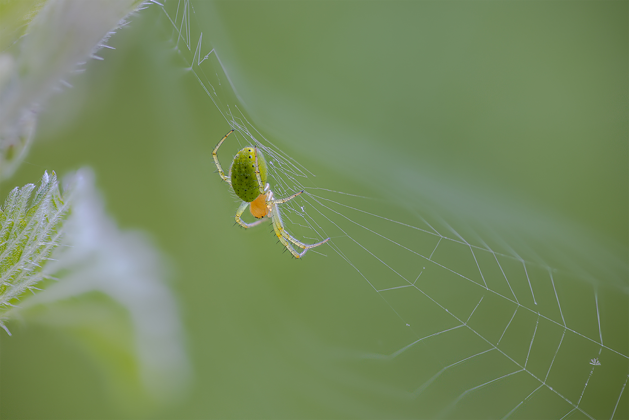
Work out how far the spider at (259, 193) is from the camera's viewpoint. Measured from the camera, the spider at (259, 193) is 3.3 cm away.
